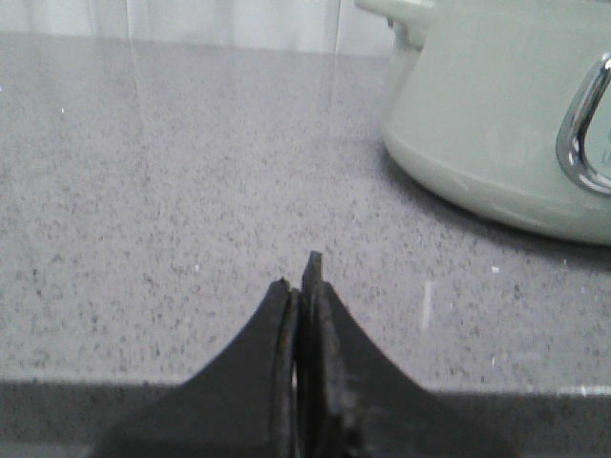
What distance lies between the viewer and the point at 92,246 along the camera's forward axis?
0.251 m

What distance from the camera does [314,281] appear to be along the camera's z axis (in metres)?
0.120

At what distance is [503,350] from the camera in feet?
0.666

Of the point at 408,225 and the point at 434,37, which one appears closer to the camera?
the point at 434,37

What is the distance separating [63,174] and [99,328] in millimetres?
165

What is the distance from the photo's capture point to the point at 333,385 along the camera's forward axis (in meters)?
0.071

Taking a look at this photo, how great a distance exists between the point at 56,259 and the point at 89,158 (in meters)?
0.129

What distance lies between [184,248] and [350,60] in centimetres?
55.0

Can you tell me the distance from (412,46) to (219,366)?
258mm

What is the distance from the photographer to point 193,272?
23.7cm

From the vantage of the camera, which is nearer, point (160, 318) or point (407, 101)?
point (160, 318)

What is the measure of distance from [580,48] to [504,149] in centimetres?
5.9

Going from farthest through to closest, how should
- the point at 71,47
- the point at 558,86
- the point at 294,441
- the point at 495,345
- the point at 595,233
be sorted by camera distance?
the point at 71,47 > the point at 595,233 > the point at 558,86 > the point at 495,345 > the point at 294,441

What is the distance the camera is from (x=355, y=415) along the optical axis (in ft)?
0.201

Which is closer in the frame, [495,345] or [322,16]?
[495,345]

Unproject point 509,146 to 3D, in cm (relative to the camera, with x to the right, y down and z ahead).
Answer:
(10.8, -3.3, 25.1)

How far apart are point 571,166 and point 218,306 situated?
0.186 m

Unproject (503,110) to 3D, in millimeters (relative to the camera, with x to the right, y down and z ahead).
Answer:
(104, -51, 248)

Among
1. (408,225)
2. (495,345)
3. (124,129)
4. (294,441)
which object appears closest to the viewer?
(294,441)

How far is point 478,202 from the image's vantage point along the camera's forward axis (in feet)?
0.904

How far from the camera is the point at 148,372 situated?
181mm

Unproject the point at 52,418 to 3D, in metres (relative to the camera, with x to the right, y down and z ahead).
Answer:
(-0.097, 0.081, 0.180)

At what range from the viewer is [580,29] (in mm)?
217
